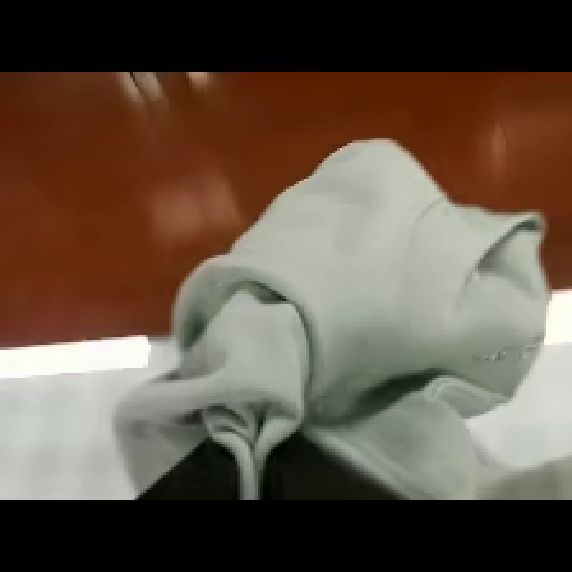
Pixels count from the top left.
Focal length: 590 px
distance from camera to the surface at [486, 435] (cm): 57
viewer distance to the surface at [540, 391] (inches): 23
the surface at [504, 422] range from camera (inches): 22
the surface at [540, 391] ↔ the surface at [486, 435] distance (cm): 7
